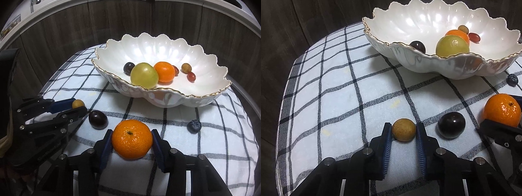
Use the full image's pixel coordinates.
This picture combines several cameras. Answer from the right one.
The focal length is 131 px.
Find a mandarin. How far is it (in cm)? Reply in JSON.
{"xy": [502, 113], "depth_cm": 9.7}
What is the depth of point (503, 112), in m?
0.10
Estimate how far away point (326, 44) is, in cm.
28.5
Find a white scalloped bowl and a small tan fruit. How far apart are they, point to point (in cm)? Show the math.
White scalloped bowl: at (461, 68), depth ≈ 11.5 cm
Small tan fruit: at (404, 130), depth ≈ 11.3 cm
Offset in the image plane ≈ 7.9 cm
Depth offset = 11.5 - 11.3 = 0.2 cm
Total distance = √(offset in the image plane² + depth offset²) = √(7.9² + 0.2²) = 7.9 cm
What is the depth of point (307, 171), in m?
0.10
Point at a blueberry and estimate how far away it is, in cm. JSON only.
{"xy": [512, 79], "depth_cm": 15.1}
